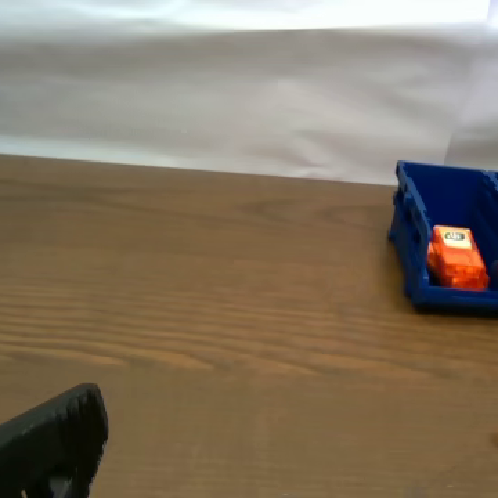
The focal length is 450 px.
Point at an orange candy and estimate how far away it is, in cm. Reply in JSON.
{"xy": [455, 263], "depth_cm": 38.8}
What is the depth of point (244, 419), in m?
0.289
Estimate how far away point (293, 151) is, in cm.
60.1
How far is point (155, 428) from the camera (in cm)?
27.8
